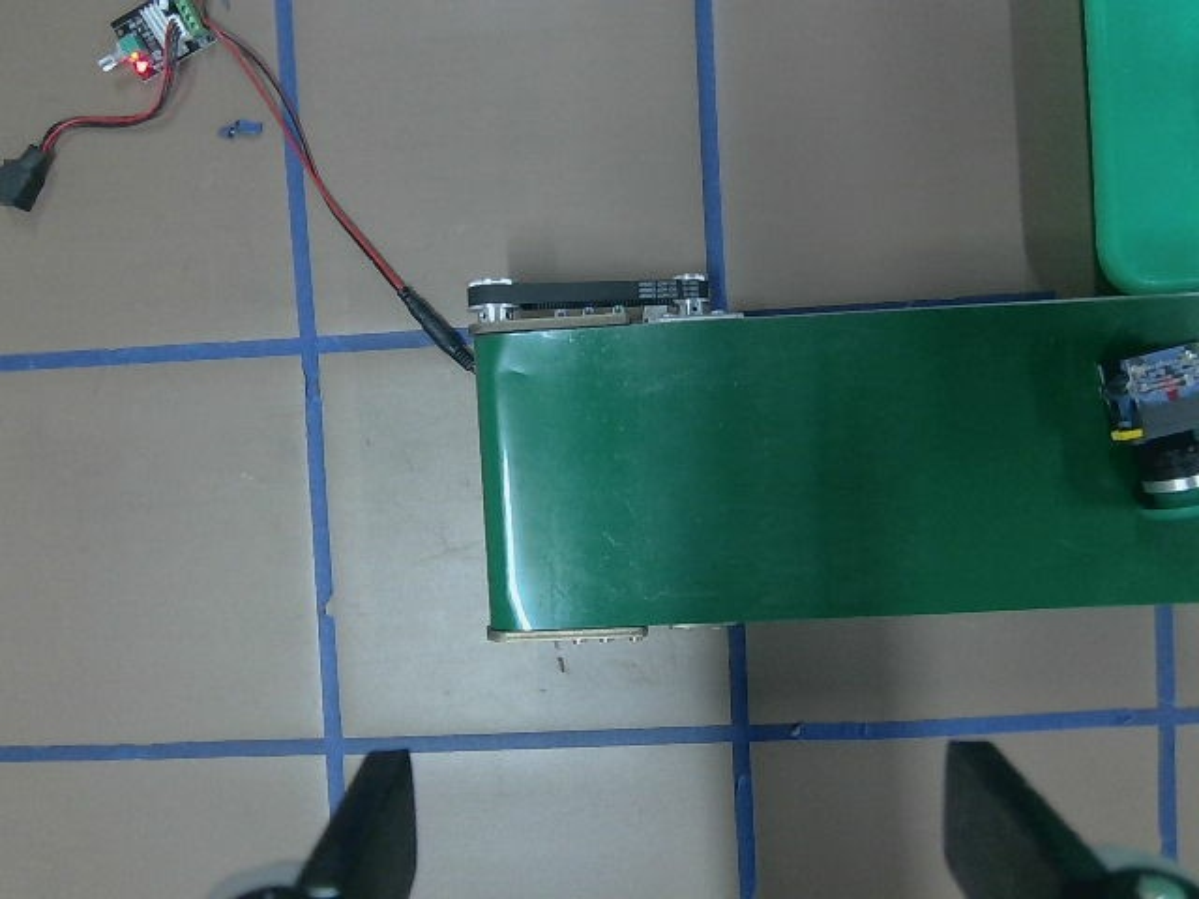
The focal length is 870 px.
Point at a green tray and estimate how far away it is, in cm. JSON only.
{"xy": [1143, 42], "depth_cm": 47.2}
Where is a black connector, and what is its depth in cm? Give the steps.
Position in the image: (23, 176)
Endpoints: (12, 204), (32, 146)
Size in pixels = √((32 - 12)² + (204 - 146)²) = 61 px
Actual size ≈ 3.7 cm
Depth = focal length · actual size / size in pixels = 870 · 3.7 / 61 = 52.8 cm
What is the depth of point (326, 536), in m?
0.513
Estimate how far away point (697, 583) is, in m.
0.428
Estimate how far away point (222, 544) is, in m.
0.517
